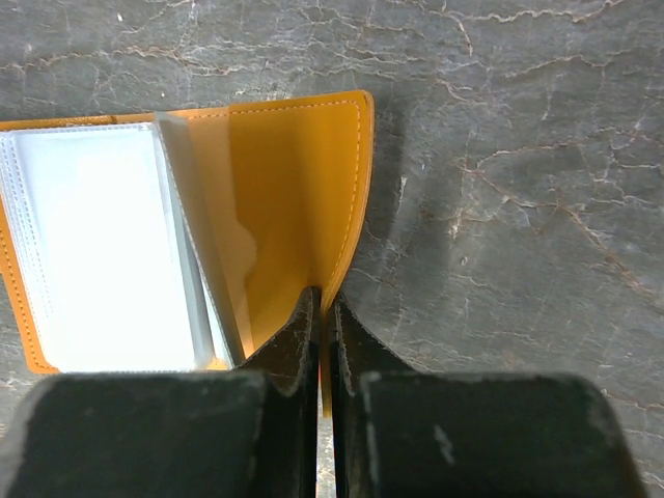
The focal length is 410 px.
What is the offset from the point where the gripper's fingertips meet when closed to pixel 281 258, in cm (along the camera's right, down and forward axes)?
(-1.6, -1.4, 0.2)

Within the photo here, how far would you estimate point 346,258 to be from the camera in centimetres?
14.6

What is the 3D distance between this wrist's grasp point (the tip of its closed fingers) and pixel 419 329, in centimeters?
3.8

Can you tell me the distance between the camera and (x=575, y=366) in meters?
0.15

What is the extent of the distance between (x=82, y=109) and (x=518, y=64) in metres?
0.16

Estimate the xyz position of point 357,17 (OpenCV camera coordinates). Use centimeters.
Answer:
(0.9, -7.5, 13.0)

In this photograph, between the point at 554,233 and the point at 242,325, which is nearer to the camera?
the point at 554,233

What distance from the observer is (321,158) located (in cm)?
14.0

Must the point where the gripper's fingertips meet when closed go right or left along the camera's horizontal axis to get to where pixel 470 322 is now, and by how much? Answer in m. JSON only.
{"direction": "right", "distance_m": 0.054}

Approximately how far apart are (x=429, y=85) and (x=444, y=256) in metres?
0.06

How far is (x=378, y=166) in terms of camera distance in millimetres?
141

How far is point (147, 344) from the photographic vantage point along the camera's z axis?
164 mm

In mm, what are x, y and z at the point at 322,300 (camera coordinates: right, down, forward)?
(-3, 16, 132)

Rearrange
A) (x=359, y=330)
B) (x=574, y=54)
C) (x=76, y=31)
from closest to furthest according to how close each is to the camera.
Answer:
(x=359, y=330) → (x=574, y=54) → (x=76, y=31)

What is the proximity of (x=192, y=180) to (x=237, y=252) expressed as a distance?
0.102ft

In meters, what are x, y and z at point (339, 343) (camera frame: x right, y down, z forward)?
(0.002, 0.022, 0.094)

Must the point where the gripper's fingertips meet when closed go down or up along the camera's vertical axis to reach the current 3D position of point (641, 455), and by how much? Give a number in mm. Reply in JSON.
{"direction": "down", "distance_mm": 60}

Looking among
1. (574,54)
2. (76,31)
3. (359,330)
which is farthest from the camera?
(76,31)

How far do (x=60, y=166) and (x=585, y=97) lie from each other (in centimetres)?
18.2

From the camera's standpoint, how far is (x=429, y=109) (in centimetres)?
13.4

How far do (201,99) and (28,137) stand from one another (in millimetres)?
66

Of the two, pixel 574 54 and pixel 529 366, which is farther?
pixel 529 366

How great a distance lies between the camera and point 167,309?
15.9 centimetres

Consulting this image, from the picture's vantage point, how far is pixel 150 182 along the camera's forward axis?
14.6 centimetres

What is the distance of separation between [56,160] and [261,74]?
8.3 cm

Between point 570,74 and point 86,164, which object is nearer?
point 570,74

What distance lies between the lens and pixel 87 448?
0.03 metres
